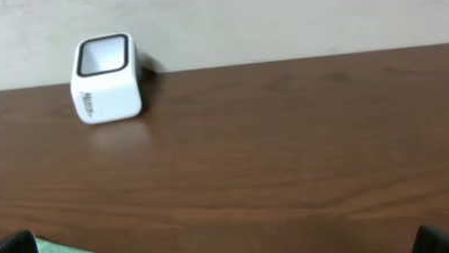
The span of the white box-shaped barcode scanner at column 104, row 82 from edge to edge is 9cm.
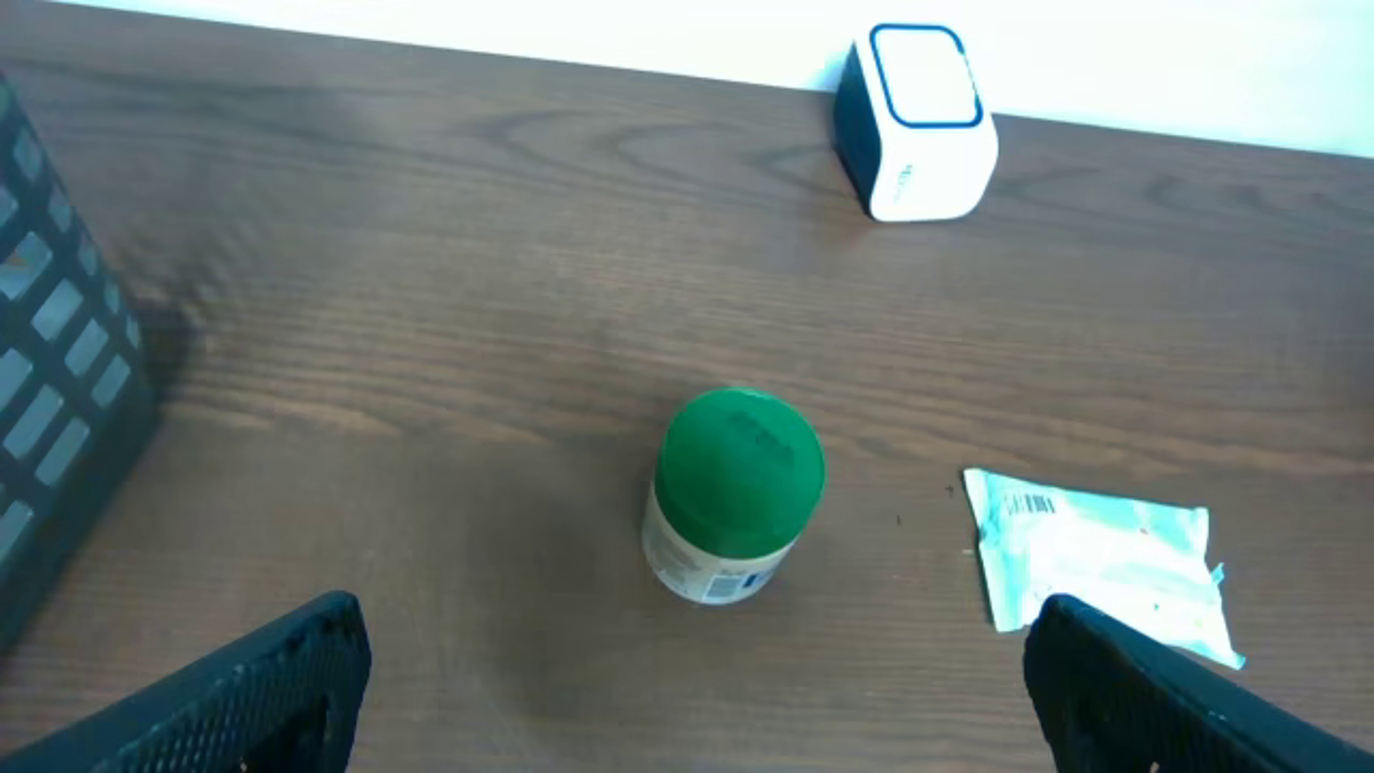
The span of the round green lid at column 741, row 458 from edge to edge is 6cm.
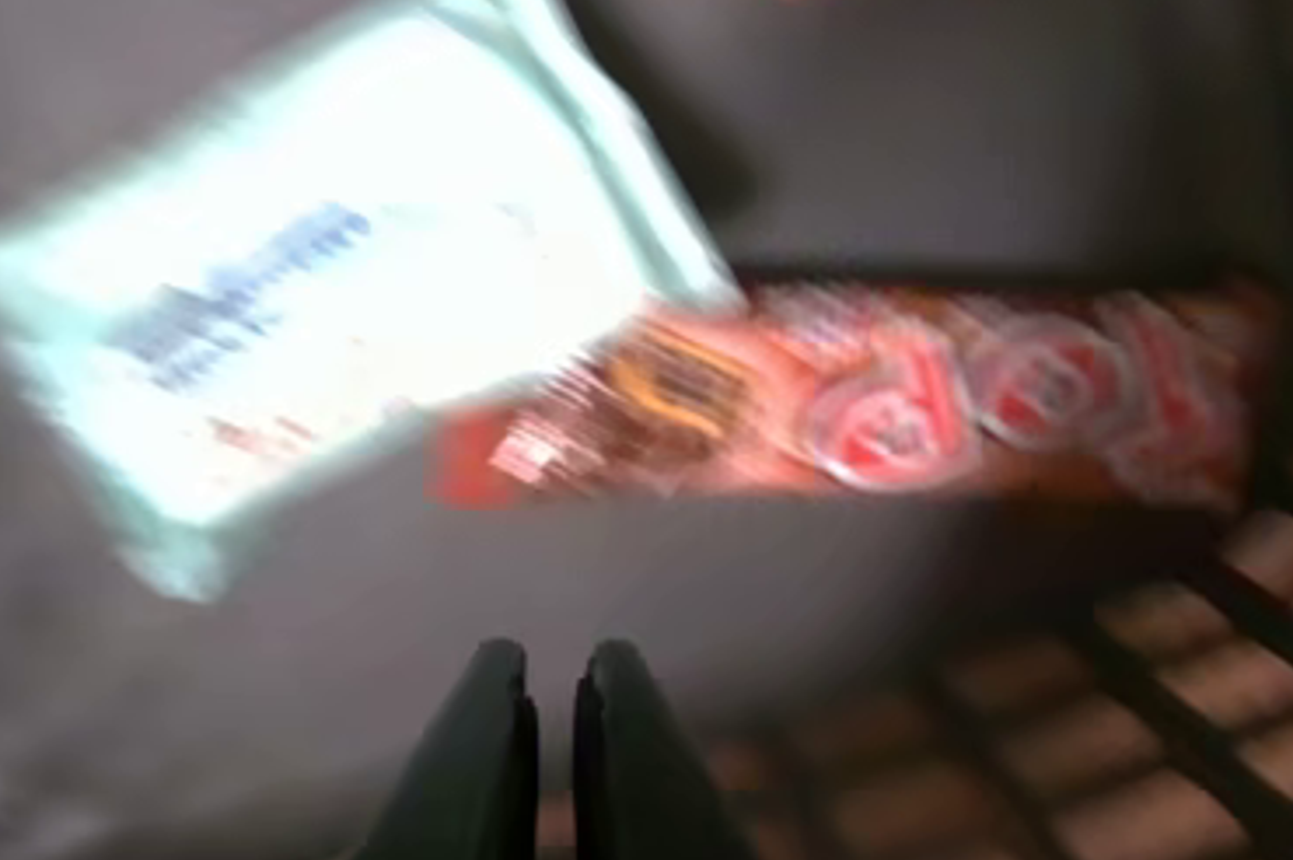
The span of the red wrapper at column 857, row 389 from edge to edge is 4cm.
